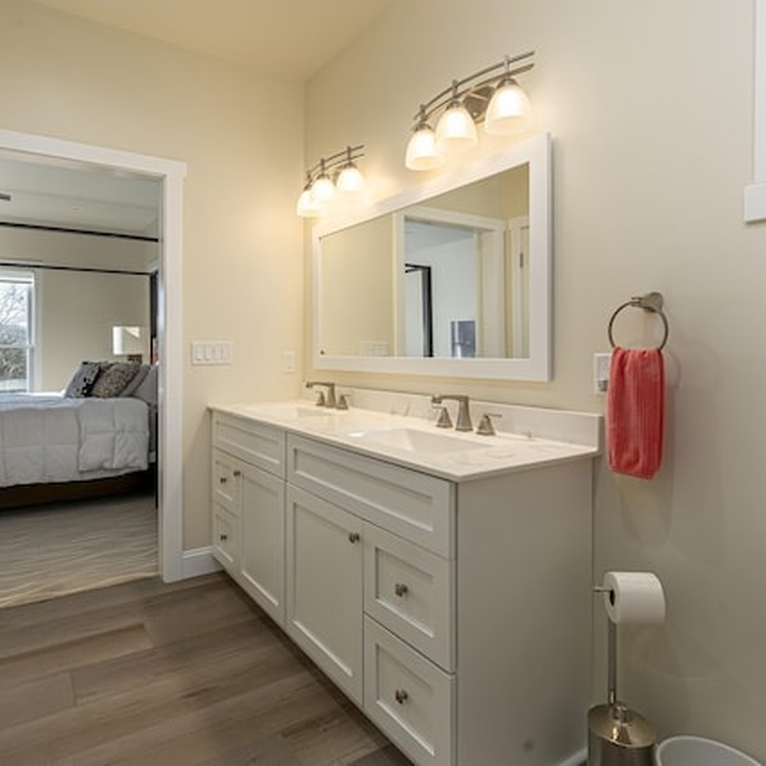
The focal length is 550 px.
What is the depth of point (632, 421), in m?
1.37
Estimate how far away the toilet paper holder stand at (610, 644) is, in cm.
132.0
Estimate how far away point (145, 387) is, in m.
4.52
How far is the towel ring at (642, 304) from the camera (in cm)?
142.7
